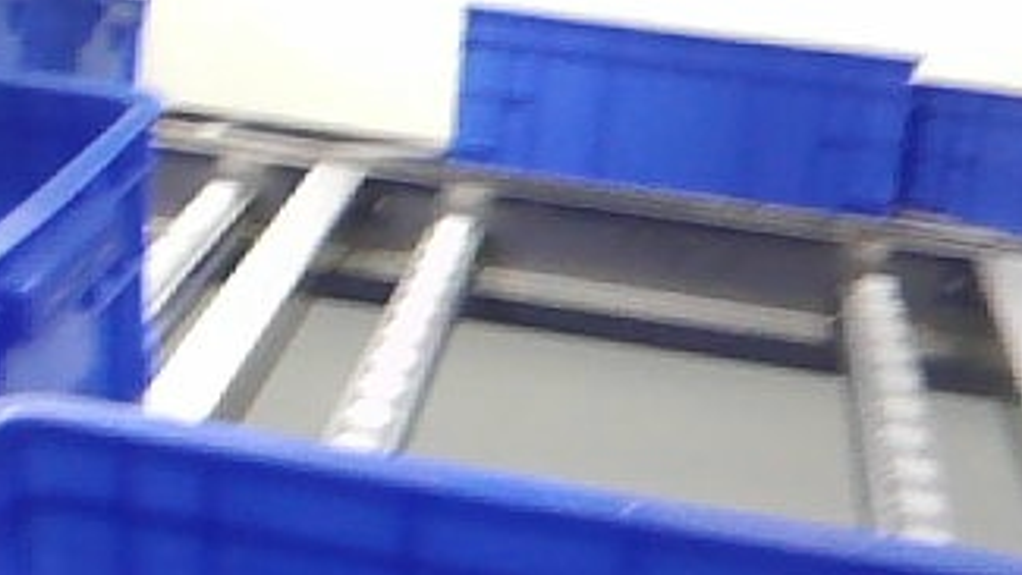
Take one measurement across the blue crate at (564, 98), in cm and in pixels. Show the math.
Actual span: about 38.6 cm
Edges: (463, 87), (900, 138)
Apparent span = sqrt((900 - 463)^2 + (138 - 87)^2) = 440 px
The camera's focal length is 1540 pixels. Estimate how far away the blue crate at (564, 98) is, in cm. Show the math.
Distance = focal length * actual span / apparent span = 1540 * 38.6 / 440 = 135.1 cm
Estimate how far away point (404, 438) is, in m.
0.849
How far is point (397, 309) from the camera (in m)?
0.971
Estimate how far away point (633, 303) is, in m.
1.084
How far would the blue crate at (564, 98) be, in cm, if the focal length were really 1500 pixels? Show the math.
Distance = focal length * actual span / apparent span = 1500 * 38.6 / 440 = 131.6 cm
